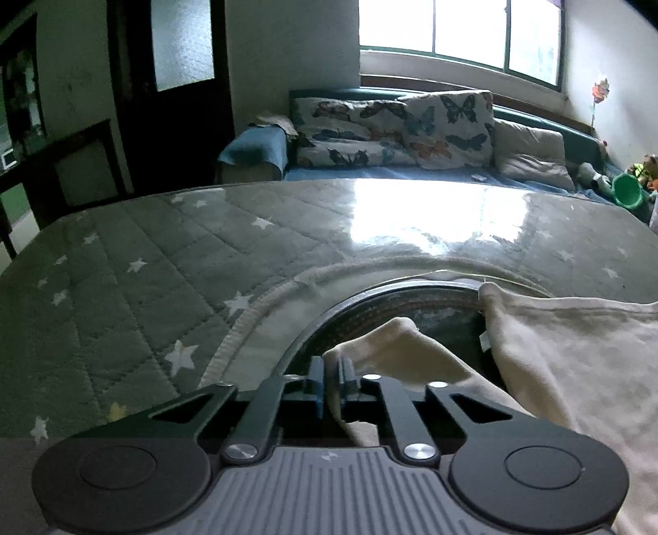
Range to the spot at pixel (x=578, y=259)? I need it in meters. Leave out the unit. 0.27
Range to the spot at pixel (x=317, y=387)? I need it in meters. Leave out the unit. 0.11
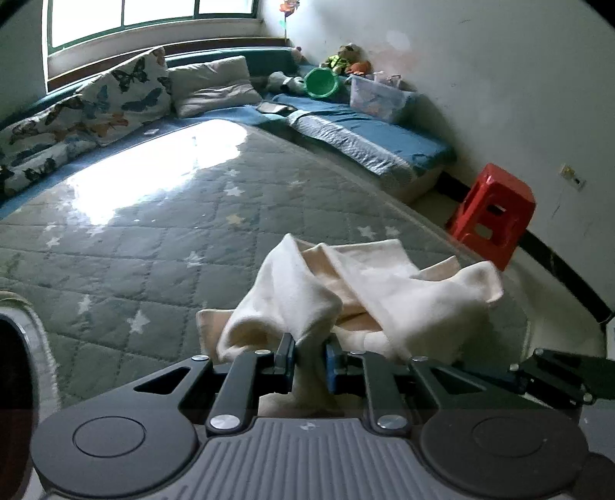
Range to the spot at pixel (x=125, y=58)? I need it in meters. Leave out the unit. 1.26
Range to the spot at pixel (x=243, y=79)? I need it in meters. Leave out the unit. 1.62
